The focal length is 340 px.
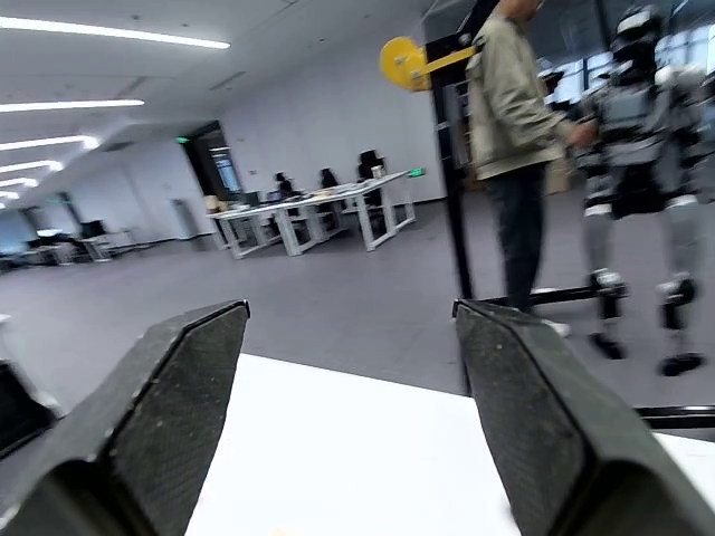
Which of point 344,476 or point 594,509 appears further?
point 344,476

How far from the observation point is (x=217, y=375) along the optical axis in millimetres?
82

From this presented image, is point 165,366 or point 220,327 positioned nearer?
point 165,366

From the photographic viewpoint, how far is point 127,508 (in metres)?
0.056

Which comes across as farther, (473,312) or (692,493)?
(473,312)

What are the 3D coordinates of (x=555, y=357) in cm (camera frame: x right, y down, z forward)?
(3.7, 1.3, 6.2)

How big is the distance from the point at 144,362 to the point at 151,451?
16mm

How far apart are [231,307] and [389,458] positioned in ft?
1.303

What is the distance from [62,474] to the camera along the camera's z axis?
1.99 inches

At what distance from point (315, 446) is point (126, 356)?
452mm

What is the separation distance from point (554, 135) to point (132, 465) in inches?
56.19

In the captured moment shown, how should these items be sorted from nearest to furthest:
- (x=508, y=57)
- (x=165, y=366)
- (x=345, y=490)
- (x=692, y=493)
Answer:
1. (x=692, y=493)
2. (x=165, y=366)
3. (x=345, y=490)
4. (x=508, y=57)

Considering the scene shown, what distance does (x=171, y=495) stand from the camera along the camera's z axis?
63 millimetres

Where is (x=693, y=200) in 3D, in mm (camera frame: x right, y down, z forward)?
(1072, -279, 1062)

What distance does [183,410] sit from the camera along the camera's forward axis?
0.066 meters

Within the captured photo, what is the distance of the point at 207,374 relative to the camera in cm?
7.6

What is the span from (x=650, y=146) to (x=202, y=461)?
1.411 metres

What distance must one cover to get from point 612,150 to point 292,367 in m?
1.177

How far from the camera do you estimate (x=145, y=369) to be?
0.062m

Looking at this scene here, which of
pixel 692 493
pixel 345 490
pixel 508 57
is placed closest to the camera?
pixel 692 493

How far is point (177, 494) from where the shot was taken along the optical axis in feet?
0.211

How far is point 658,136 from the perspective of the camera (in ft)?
3.308

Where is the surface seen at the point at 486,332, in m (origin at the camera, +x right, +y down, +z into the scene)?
(0.031, 0.010, 0.080)
